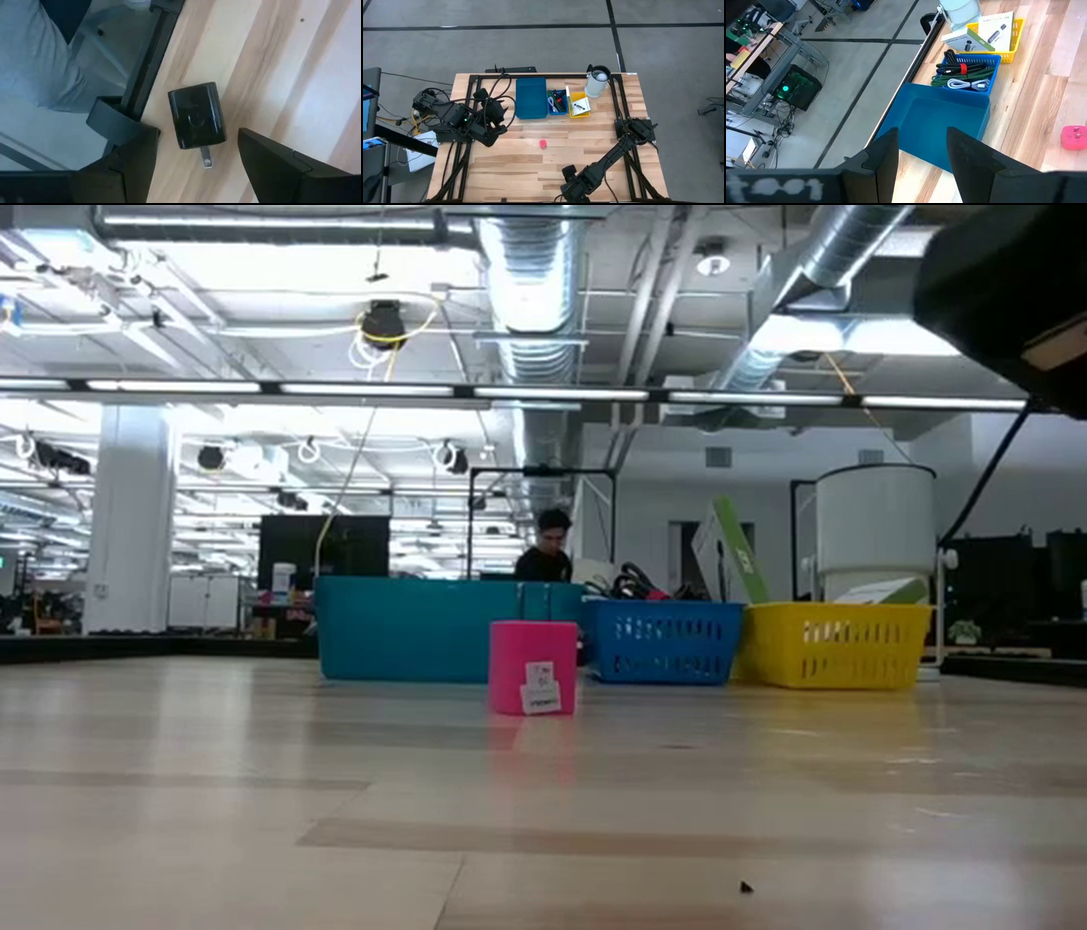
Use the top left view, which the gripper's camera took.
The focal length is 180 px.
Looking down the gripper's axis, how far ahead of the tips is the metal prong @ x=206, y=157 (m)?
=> 0.010m
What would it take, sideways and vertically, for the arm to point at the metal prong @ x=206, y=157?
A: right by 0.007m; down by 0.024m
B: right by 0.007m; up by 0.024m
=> A
